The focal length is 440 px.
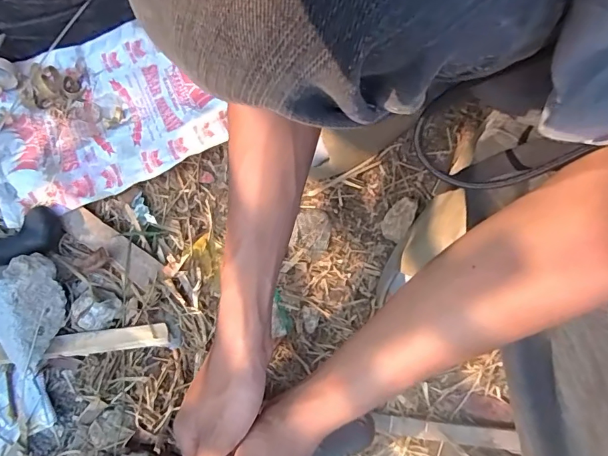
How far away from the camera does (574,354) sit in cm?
31.1

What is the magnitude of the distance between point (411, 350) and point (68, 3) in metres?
0.463

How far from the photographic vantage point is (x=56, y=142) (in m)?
0.465

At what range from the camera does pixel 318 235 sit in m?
0.505

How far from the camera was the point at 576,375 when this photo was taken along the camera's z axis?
0.303m

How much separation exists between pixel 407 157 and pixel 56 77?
1.373 ft

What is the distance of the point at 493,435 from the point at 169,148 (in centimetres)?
43.7

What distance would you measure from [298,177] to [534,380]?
210 mm

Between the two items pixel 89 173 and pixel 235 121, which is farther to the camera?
pixel 89 173

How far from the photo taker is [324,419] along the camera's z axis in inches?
12.61

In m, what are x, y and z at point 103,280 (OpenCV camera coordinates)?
(-0.218, 0.057, 0.445)

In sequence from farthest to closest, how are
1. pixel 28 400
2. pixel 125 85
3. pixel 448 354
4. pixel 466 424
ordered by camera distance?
pixel 125 85
pixel 466 424
pixel 28 400
pixel 448 354

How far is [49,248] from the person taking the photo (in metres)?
0.426

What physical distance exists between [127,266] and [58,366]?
12.6cm

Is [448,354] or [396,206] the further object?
[396,206]

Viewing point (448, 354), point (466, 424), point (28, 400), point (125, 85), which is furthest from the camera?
point (125, 85)

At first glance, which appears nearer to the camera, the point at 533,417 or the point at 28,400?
the point at 533,417

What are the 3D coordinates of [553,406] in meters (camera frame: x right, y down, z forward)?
(0.150, 0.112, 0.304)

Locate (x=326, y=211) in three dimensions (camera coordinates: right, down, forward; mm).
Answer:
(21, -17, 517)

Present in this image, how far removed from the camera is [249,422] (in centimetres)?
31.2

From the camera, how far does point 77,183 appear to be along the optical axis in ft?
1.475

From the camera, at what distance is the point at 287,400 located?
1.096 ft

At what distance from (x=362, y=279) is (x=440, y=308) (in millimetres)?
197
